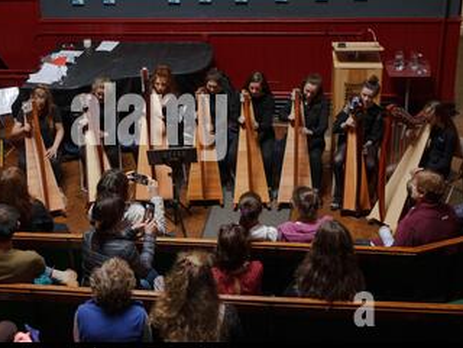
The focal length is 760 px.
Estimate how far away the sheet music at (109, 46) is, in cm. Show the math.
Endpoints: (95, 49), (119, 42)
Physical size ≈ 26.4 cm
Size in the image = √((119 - 95)² + (49 - 42)²) = 25 px
Depth = focal length · physical size / size in the image = 760 · 26.4 / 25 = 802.6 cm
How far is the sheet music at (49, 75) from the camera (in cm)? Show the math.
Endpoints: (26, 82), (67, 67)
Physical size ≈ 40.9 cm
Size in the image = √((67 - 26)² + (82 - 67)²) = 44 px
Depth = focal length · physical size / size in the image = 760 · 40.9 / 44 = 706.5 cm
